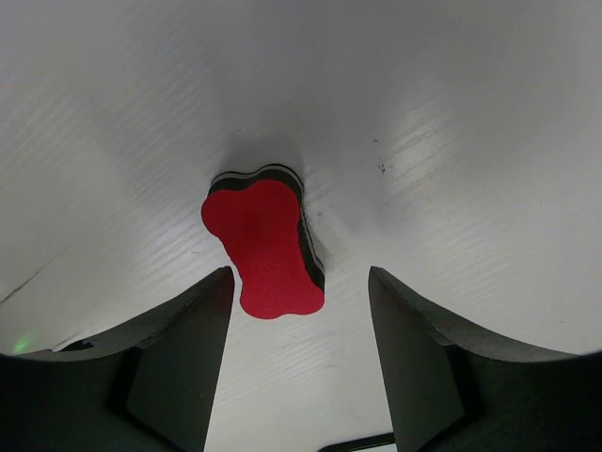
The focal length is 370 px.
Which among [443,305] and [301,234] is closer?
[301,234]

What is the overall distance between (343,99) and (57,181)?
12.4 cm

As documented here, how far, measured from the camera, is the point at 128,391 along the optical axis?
0.206ft

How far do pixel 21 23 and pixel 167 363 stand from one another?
12.7cm

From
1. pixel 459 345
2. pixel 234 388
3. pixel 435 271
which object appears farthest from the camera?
pixel 234 388

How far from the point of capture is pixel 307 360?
221mm

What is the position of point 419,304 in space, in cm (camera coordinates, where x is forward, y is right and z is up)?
(10.2, 3.2, -2.0)

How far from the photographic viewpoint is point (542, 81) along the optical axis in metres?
0.127

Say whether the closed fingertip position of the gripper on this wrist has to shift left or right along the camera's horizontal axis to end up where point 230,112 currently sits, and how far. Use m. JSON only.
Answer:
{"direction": "left", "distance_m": 0.025}

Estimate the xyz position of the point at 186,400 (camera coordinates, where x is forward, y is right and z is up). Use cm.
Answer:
(9.3, -3.0, -4.3)

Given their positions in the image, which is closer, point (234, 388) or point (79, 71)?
point (79, 71)

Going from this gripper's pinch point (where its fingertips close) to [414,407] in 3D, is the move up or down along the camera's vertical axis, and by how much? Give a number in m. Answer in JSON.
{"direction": "down", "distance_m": 0.025}

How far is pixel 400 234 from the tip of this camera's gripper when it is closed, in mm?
50

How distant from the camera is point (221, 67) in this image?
0.420ft

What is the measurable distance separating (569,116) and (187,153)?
14.4 centimetres

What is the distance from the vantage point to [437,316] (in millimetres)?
94

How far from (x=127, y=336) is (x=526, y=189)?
153 mm

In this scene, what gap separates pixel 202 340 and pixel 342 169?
0.083m

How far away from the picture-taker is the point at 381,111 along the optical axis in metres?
0.134

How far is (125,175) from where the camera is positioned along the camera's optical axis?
15.3cm

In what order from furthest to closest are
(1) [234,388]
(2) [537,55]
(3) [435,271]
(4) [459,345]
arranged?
1. (1) [234,388]
2. (3) [435,271]
3. (2) [537,55]
4. (4) [459,345]

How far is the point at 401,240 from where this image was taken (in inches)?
6.54

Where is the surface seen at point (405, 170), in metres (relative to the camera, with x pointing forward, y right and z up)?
(0.147, 0.041, 0.024)

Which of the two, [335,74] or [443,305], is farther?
[443,305]

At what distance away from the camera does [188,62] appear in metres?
0.127

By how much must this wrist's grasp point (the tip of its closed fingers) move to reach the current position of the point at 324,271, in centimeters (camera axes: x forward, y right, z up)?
(2.5, 1.1, -0.2)

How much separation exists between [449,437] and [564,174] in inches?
4.84
